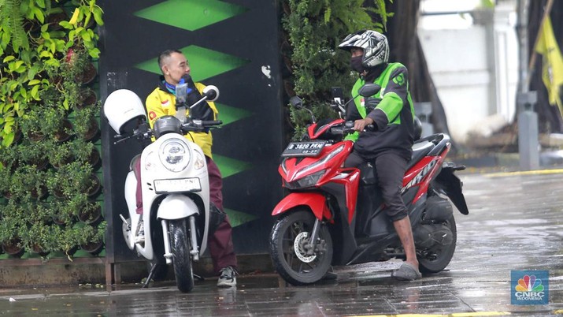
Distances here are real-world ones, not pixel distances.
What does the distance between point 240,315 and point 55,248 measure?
4.47 meters

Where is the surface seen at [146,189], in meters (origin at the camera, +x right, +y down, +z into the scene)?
(-0.96, 0.22, 17.06)

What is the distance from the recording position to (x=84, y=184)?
1916 cm

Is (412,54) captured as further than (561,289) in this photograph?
Yes

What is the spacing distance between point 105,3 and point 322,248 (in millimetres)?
2862

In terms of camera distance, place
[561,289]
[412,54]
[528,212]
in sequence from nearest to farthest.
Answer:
[561,289] → [528,212] → [412,54]

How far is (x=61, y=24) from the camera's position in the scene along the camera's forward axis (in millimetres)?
18906

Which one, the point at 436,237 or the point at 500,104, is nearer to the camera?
the point at 436,237

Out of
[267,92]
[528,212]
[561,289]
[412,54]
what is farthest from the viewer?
[412,54]

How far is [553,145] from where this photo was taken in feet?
157

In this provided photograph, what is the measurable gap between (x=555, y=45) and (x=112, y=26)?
101ft

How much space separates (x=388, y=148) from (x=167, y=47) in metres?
2.29

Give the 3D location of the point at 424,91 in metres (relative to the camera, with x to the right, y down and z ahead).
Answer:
(2.80, -1.31, 46.72)

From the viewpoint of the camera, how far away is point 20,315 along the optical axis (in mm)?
15906

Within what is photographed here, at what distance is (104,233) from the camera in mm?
19187

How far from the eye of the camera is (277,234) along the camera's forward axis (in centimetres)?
1720

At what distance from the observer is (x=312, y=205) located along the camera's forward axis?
1739 cm

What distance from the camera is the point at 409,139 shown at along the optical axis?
1800 centimetres

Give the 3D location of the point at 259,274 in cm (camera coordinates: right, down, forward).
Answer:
(-18, 96, 1961)

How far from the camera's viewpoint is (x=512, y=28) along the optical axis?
48531 millimetres

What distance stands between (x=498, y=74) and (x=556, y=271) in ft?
103

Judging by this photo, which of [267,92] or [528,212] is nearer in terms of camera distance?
[267,92]

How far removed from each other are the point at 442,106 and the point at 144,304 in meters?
32.6
